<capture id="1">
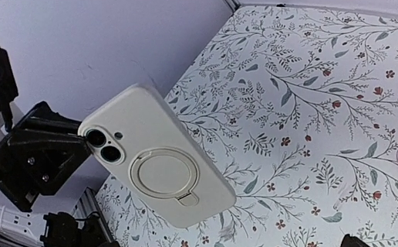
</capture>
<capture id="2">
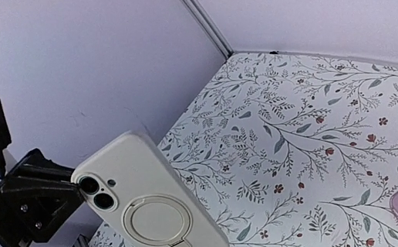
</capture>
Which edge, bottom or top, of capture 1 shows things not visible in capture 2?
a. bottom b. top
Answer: a
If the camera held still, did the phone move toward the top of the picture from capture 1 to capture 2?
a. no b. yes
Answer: a
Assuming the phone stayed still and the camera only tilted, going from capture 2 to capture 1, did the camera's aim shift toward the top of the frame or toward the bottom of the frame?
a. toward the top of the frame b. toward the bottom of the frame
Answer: b
